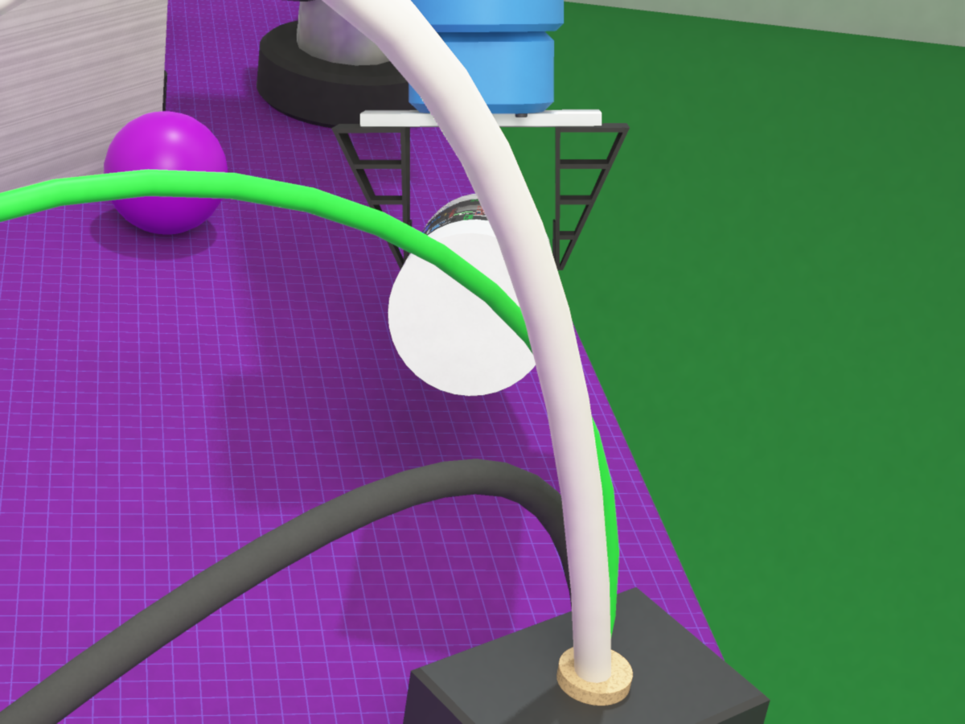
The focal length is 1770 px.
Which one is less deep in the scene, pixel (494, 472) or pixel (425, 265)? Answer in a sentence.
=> That would be pixel (494, 472).
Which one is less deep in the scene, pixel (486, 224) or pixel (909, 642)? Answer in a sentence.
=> That would be pixel (486, 224).
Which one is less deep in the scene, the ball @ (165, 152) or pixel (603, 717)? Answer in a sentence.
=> That would be pixel (603, 717).
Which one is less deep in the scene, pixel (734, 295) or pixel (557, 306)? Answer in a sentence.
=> That would be pixel (557, 306).
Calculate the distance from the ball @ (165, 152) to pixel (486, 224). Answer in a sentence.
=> The distance is about 280 mm.
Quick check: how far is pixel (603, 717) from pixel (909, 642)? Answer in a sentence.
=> The distance is about 1786 mm.
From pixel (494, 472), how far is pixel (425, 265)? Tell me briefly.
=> roughly 146 mm
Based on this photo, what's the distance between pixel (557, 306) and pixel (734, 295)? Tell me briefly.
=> approx 2636 mm
